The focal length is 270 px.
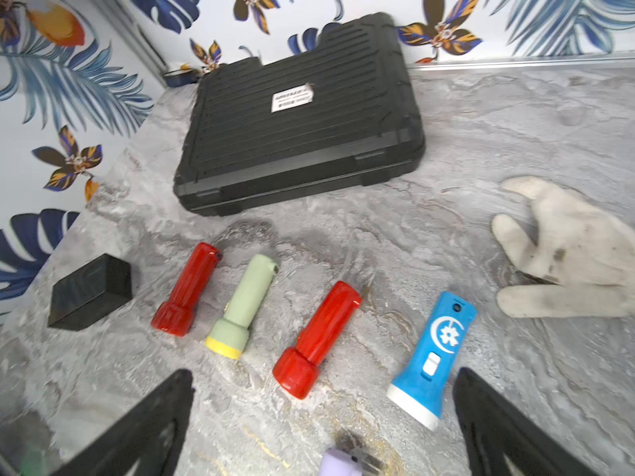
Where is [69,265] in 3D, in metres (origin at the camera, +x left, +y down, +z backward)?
(0.472, 0.049, -0.523)

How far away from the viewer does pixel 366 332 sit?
0.311 meters

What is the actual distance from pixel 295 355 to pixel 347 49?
427 millimetres

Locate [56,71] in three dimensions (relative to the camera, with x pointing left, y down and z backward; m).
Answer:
(0.539, -0.323, -0.560)

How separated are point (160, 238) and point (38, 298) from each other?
265 mm

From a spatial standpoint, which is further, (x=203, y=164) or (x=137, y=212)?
(x=137, y=212)

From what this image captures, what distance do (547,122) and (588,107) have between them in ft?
0.176

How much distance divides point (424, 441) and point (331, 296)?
15.7cm

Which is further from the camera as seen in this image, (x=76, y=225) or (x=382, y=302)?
(x=76, y=225)

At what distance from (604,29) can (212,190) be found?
603mm

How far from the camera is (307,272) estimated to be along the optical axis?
36.4 cm

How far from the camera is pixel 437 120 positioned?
409mm

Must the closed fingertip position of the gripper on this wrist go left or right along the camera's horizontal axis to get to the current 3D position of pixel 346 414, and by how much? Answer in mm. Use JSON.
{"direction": "right", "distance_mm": 27}

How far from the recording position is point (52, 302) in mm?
421

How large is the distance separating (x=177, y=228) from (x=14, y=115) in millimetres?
394

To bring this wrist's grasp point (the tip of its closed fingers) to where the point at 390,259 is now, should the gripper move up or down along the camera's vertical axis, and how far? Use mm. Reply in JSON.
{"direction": "up", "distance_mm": 24}

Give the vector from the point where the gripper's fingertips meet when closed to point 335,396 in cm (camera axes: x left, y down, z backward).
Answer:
(-1.6, 11.2, -19.7)

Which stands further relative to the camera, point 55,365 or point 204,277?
point 55,365

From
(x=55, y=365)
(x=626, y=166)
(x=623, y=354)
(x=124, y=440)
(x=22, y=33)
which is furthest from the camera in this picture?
(x=22, y=33)

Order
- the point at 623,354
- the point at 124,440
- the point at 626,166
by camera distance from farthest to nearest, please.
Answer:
the point at 626,166, the point at 623,354, the point at 124,440

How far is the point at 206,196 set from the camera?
1.282ft

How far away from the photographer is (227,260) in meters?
0.412

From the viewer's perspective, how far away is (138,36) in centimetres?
67.3

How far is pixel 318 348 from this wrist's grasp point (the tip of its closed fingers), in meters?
0.204

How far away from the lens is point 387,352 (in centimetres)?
29.6

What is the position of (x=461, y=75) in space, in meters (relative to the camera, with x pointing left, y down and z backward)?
(-0.241, -0.253, -0.432)

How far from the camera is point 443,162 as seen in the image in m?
0.374
